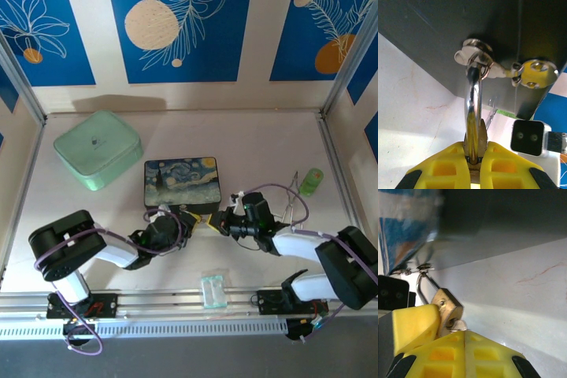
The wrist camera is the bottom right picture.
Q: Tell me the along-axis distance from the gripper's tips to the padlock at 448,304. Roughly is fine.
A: 2cm
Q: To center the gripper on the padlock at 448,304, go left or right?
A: Left
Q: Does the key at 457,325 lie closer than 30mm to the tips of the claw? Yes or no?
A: Yes
